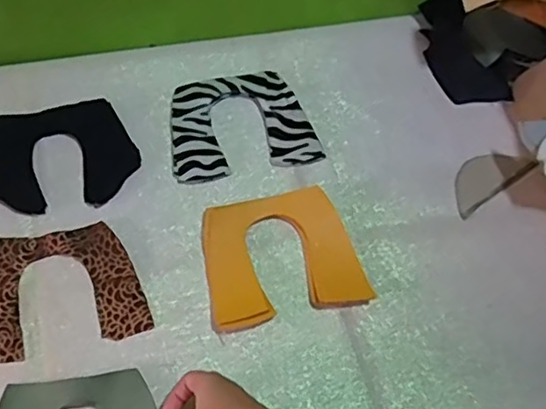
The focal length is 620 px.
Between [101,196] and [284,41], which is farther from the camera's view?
[284,41]

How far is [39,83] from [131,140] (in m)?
0.13

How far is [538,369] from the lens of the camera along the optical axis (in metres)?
0.59

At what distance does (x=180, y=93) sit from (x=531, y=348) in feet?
1.44

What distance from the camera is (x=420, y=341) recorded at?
0.59 meters

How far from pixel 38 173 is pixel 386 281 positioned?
367mm

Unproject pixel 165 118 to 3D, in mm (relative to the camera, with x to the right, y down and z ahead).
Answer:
(-118, -94, 674)

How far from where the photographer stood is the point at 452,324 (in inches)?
23.64

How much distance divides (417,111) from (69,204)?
0.40m

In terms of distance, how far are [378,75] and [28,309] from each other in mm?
463

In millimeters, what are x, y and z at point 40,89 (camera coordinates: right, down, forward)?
(-255, -126, 667)

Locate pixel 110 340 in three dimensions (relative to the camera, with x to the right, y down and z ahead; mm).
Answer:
(-149, 124, 553)

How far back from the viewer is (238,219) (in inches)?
24.42

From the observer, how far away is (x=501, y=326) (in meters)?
0.61

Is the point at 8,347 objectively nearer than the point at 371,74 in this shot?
Yes

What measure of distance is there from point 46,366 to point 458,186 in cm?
44.8

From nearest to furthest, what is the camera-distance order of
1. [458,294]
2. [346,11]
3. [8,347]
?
[8,347]
[458,294]
[346,11]

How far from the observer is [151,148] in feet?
2.14

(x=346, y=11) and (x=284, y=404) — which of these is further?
(x=346, y=11)

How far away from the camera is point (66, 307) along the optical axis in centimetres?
56.0

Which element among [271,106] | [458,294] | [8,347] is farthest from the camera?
[271,106]

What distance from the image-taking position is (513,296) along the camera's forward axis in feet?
2.05

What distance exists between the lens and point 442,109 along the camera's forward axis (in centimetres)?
72.8
